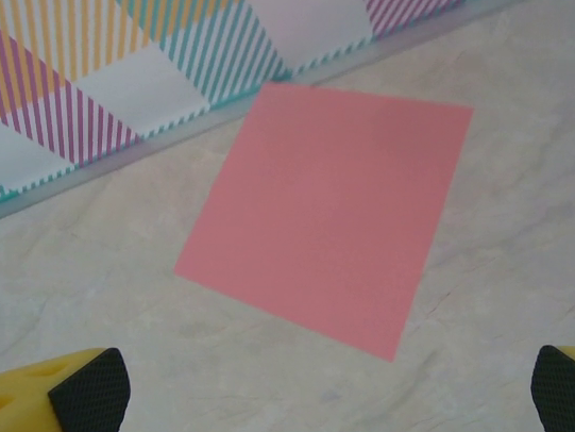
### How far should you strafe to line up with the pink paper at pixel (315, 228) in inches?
Roughly 0.4 in left for the pink paper at pixel (315, 228).

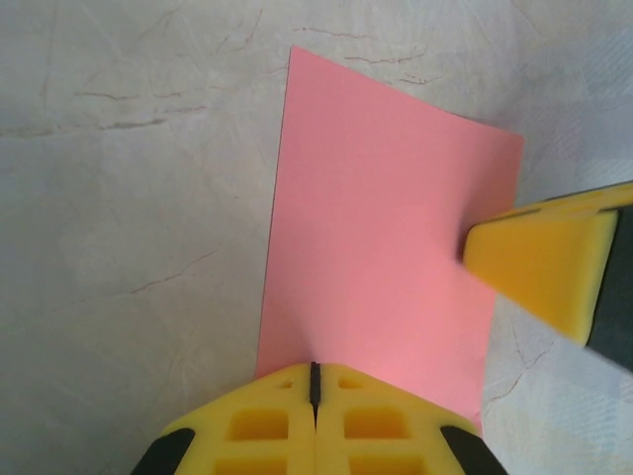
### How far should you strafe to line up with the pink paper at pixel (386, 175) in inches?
Roughly 0.7 in right for the pink paper at pixel (386, 175).

